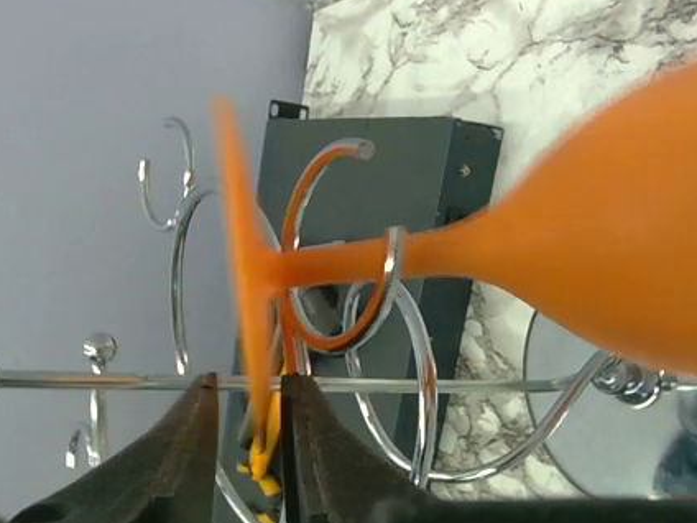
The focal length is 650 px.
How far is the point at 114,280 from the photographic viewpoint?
0.657 meters

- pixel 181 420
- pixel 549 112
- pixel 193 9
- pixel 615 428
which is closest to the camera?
pixel 181 420

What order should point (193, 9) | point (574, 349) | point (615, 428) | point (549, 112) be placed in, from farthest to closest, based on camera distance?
point (193, 9), point (549, 112), point (574, 349), point (615, 428)

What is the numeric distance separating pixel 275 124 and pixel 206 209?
0.433 ft

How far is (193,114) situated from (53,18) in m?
0.160

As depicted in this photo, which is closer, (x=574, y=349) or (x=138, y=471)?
(x=138, y=471)

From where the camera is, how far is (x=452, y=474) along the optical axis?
44.4 cm

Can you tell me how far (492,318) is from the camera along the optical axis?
0.430m

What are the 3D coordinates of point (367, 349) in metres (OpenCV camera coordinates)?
(0.013, 0.064, 0.468)

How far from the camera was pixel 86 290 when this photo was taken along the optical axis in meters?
0.643

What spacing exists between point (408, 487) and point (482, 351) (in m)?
0.363

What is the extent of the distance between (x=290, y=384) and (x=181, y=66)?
1.976 feet

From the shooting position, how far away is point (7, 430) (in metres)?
0.618

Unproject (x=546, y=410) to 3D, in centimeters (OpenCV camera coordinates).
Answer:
(11.0, 8.3, 36.7)

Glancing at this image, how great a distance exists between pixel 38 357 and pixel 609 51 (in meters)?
0.565

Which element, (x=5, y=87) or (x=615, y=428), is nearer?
(x=615, y=428)

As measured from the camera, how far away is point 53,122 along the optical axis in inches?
24.00

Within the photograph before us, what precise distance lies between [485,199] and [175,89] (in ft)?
1.252

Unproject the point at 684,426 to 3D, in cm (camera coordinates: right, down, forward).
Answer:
(15.0, 7.4, 29.7)

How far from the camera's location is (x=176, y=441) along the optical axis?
0.097 m

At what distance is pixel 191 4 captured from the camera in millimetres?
666

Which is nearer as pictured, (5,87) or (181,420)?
(181,420)

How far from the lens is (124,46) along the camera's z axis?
2.088ft
